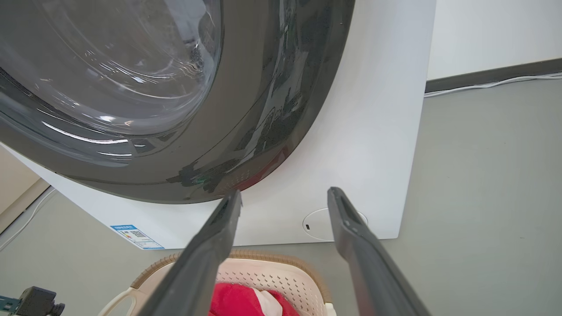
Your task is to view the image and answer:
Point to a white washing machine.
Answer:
[372,132]

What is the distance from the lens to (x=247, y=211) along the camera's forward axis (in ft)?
1.108

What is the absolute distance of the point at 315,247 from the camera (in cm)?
41.0

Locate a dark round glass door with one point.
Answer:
[132,87]
